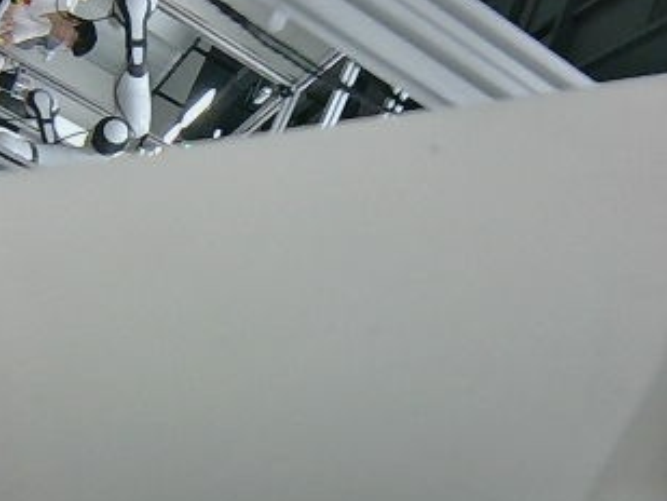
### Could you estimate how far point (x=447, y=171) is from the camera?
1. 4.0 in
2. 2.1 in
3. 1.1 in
1.

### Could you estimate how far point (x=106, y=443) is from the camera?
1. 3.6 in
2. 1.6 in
1.

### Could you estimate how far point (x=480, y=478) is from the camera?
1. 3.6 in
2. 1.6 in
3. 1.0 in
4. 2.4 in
1.

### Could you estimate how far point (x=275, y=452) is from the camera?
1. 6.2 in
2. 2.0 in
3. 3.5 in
3.

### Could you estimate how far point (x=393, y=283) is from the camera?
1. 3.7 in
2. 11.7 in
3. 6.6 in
1.

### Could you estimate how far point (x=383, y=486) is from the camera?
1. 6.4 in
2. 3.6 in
2.

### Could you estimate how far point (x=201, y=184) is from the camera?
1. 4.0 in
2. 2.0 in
1.

